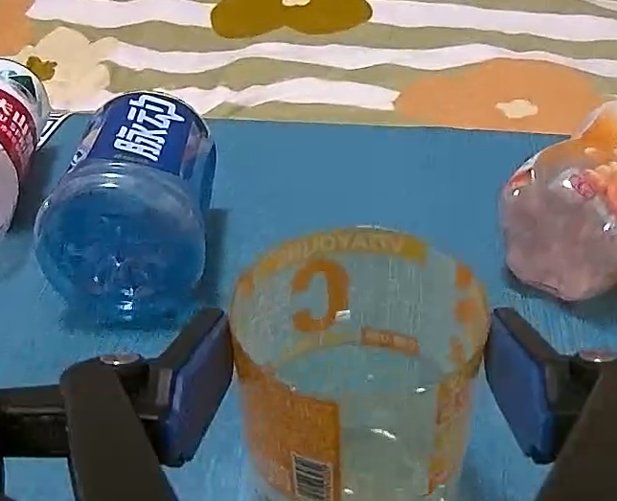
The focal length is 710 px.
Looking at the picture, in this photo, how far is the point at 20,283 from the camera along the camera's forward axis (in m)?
0.30

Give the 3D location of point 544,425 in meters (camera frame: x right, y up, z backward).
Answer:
(0.034, -0.027, -0.099)

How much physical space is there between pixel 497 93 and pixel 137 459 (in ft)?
2.77

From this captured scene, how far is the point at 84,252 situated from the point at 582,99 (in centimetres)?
73.3

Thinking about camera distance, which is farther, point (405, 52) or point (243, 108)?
point (405, 52)

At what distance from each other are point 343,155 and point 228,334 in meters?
0.26

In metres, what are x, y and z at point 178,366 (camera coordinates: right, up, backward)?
(-0.021, -0.019, -0.113)

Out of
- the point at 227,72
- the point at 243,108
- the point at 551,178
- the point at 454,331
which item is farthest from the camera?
the point at 227,72

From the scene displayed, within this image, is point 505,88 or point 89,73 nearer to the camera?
point 505,88

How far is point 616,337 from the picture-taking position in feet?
0.83

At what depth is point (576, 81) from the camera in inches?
33.94

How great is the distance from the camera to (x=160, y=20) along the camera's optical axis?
3.603 ft

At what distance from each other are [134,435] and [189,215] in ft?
0.58

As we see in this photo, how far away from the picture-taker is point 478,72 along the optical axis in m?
0.89

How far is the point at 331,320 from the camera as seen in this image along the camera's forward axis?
16.3 centimetres

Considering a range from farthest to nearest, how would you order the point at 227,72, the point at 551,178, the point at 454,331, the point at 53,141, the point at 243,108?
the point at 227,72
the point at 243,108
the point at 53,141
the point at 551,178
the point at 454,331

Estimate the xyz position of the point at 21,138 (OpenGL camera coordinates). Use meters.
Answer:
(-0.141, 0.051, -0.328)

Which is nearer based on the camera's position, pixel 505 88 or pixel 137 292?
pixel 137 292

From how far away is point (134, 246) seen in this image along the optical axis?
0.842 ft

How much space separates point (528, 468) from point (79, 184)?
18.0cm

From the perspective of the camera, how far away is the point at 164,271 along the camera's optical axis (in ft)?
0.86

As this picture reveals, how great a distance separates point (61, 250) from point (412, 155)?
0.648ft

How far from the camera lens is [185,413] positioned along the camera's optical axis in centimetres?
10.6
